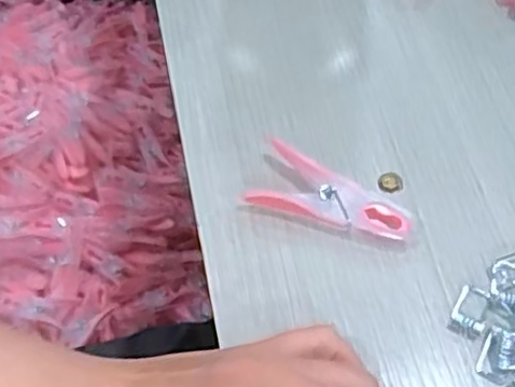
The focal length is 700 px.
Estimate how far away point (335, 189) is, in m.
0.32
